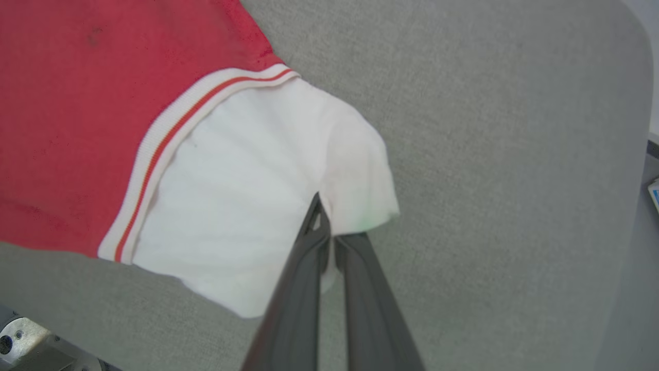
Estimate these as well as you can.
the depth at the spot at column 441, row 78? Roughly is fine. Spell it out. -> nineteen centimetres
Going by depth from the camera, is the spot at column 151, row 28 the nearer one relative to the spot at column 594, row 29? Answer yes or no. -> yes
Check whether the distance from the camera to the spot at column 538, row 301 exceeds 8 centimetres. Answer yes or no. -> yes
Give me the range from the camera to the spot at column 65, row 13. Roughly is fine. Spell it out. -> seventeen centimetres
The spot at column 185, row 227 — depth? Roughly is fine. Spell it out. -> sixteen centimetres
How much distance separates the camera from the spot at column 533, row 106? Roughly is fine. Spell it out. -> twenty centimetres
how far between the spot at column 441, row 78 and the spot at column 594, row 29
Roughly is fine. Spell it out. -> nineteen centimetres
